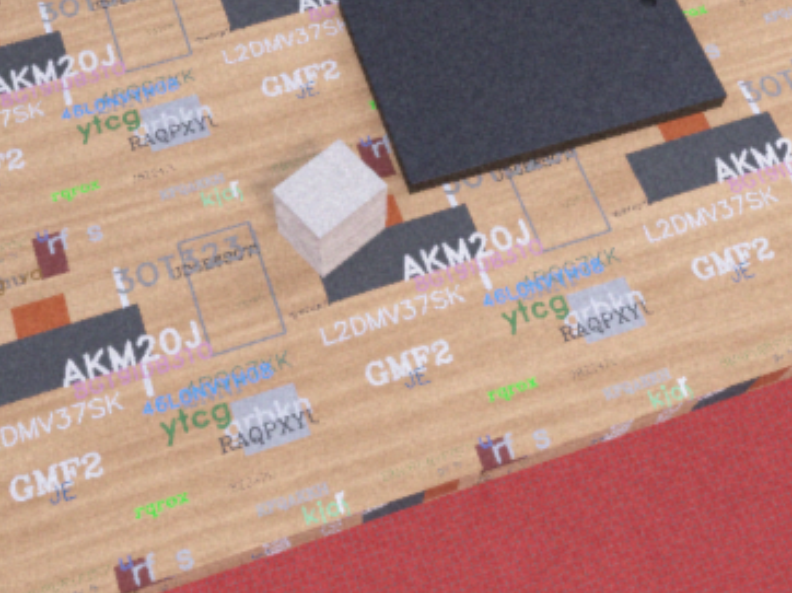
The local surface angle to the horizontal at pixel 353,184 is 0 degrees.
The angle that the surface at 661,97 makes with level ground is 0 degrees.
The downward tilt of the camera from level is 66 degrees.
